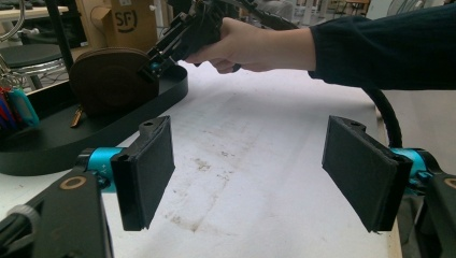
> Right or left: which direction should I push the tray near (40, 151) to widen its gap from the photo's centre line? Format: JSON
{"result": "left"}
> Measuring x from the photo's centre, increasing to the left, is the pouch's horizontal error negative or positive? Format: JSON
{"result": "positive"}
